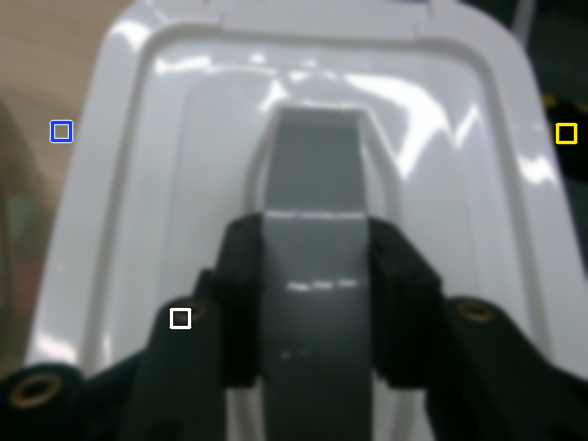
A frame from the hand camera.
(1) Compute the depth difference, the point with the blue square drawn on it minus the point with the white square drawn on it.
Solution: Depth difference is 27.7 centimetres.
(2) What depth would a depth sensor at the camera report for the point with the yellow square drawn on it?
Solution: Roughly 142.2 centimetres from the viewpoint.
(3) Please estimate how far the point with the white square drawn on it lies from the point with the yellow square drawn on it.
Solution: It's about 169.0 centimetres.
